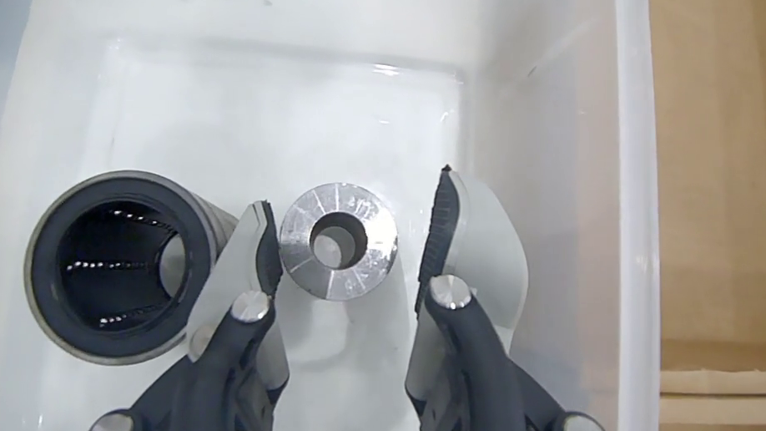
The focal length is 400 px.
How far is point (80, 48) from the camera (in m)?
0.18
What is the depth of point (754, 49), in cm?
21.2
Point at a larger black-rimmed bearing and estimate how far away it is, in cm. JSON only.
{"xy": [111, 273], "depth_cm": 12.5}
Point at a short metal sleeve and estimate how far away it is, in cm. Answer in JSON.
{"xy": [368, 251], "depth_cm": 12.8}
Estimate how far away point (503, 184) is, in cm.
15.8
